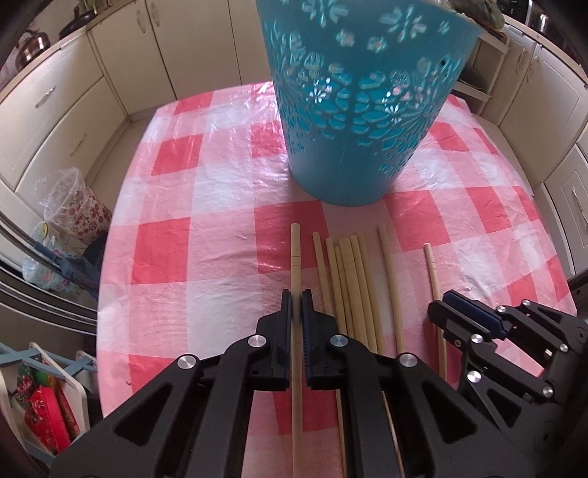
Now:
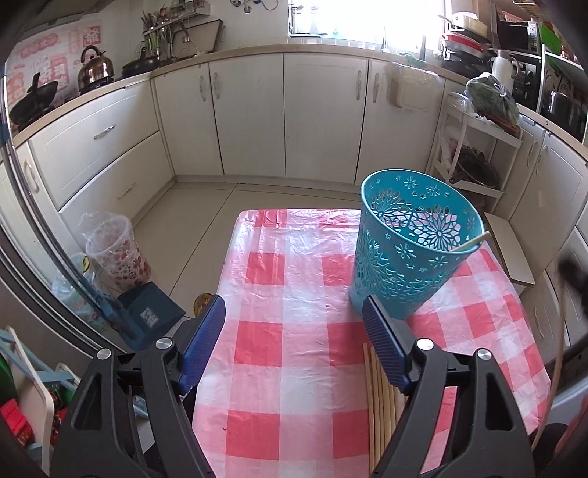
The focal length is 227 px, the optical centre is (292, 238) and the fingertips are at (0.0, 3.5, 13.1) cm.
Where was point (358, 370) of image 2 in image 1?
[308, 279]
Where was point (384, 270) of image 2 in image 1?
[305, 72]
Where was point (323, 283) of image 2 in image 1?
[250, 156]
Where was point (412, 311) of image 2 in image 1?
[389, 178]
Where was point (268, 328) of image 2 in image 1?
[172, 227]
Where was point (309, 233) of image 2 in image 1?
[238, 105]
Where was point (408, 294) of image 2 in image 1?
[368, 120]
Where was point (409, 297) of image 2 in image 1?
[372, 128]
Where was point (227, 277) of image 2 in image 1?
[131, 174]
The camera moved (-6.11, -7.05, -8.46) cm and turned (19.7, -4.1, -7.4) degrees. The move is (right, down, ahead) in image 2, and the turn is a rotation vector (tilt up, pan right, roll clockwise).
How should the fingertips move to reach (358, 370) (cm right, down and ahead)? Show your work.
Same point in image 1: (308, 279)
Lens distortion: too large to triangulate
Depth ≈ 21.7 cm
Right of the camera ≈ 7.5 cm
Down from the camera ≈ 14.9 cm
Offset = (right, down, depth) − fingertips = (7.5, 14.9, 21.7) − (0.0, 3.5, 13.1) = (7.5, 11.4, 8.6) cm
Would the fingertips close on that exact spot? no
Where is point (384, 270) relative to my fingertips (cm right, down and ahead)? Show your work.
Same point in image 1: (305, 72)
Lens distortion: too large to triangulate
Depth ≈ 18.9 cm
Right of the camera ≈ 8.2 cm
Down from the camera ≈ 2.8 cm
Offset = (right, down, depth) − fingertips = (8.2, 2.8, 18.9) − (0.0, 3.5, 13.1) = (8.2, -0.7, 5.8) cm
Would the fingertips close on that exact spot? no
